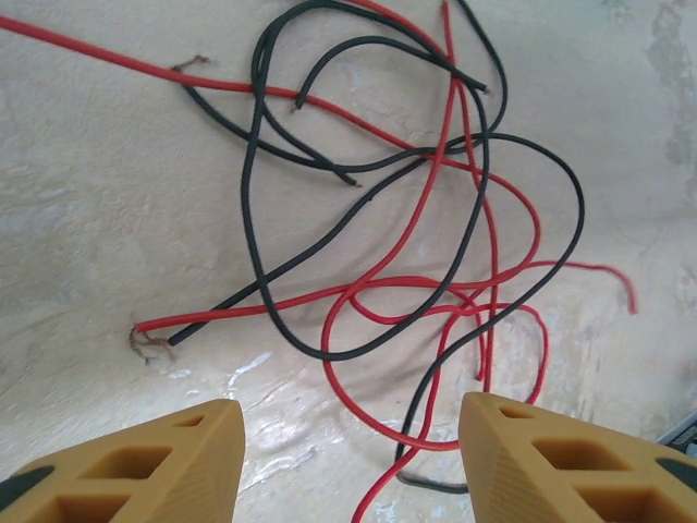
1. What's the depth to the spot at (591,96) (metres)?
0.308 m
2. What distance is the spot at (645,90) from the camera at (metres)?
0.355 m
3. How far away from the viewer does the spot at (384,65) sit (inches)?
8.0 in
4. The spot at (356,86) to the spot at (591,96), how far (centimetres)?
21.3 cm
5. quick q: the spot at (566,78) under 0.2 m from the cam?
No
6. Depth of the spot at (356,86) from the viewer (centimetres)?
19.4 cm
